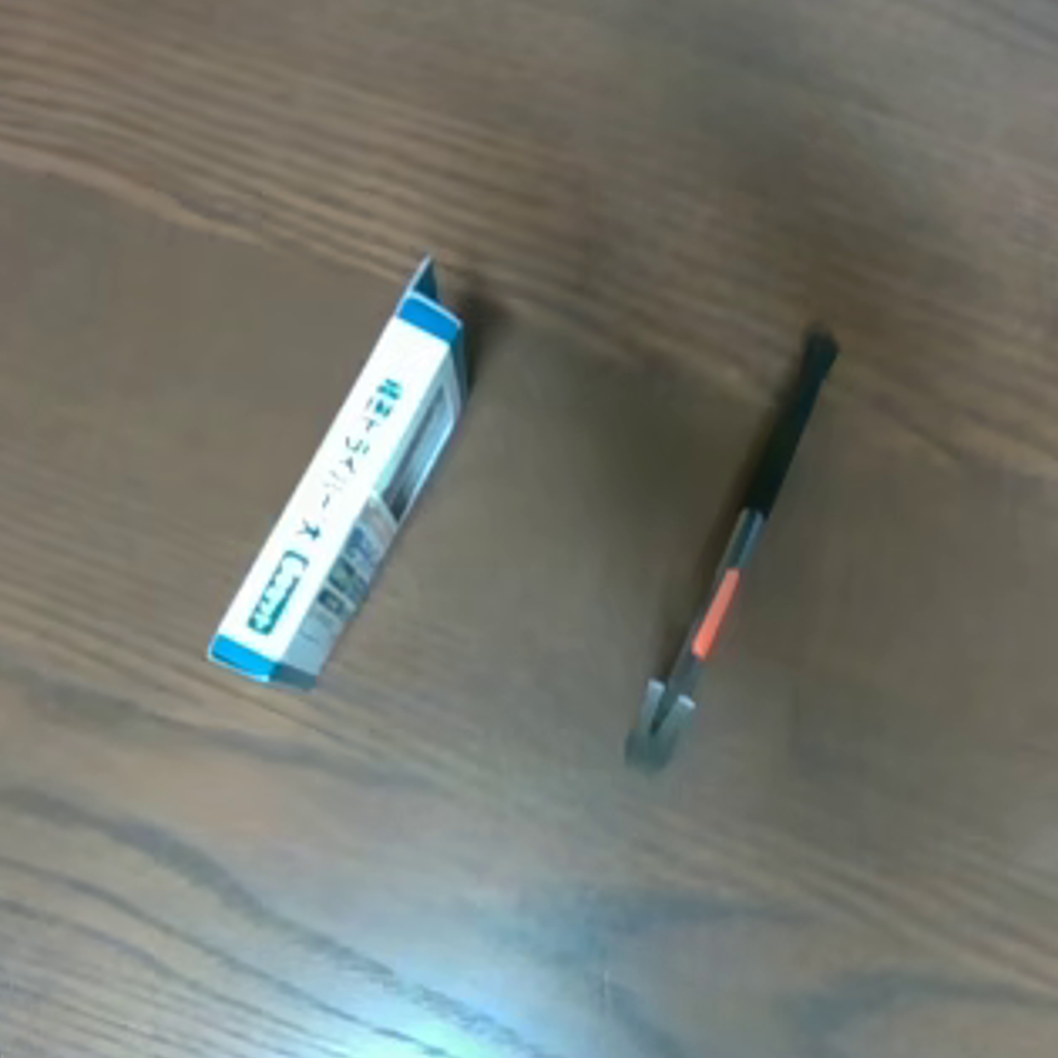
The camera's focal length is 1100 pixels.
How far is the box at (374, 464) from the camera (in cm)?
35.5
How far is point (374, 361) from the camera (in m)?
0.355
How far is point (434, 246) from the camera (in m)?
0.448
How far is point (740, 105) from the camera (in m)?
0.461
